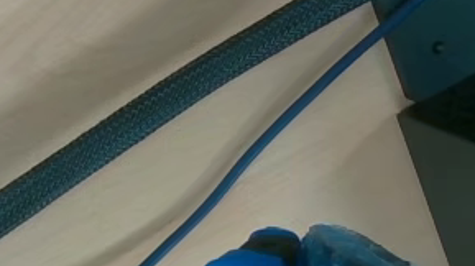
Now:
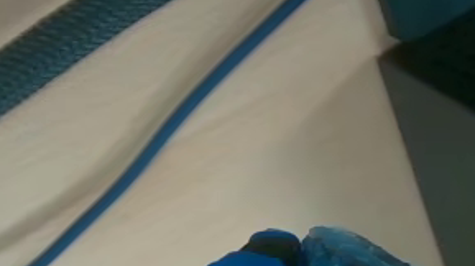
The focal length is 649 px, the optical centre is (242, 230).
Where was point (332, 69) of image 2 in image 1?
[362, 124]
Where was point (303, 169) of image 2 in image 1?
[340, 203]
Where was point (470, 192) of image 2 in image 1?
[474, 211]
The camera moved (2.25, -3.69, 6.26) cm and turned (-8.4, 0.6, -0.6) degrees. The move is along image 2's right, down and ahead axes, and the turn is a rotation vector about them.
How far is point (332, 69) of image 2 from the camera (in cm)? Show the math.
Match in image 1: (362, 124)
Lens distortion: small
With the camera's turn undone = (362, 124) rotated by (8.4, -0.6, 0.6) degrees = (361, 25)
Disparity in y = 25 - 69 = -44 px
Pixels from centre = 25 - 230 = -205 px
Depth = (focal length × move down - pixels from centre × move ahead) / disparity = (649 × (-3.69) - (-205) × 6.26) / (-44) = (-2394.81 - (-1283.3)) / (-44) = -1111.51 / (-44) = 25.3 cm
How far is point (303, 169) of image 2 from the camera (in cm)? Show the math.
Match in image 1: (340, 203)
Lens distortion: small
With the camera's turn undone = (340, 203) rotated by (8.4, -0.6, 0.6) degrees = (335, 108)
Disparity in y = 108 - 169 = -61 px
Pixels from centre = 108 - 230 = -122 px
Depth = (focal length × move down - pixels from centre × move ahead) / disparity = (649 × (-3.69) - (-122) × 6.26) / (-61) = (-2394.81 - (-763.72)) / (-61) = -1631.09 / (-61) = 26.7 cm
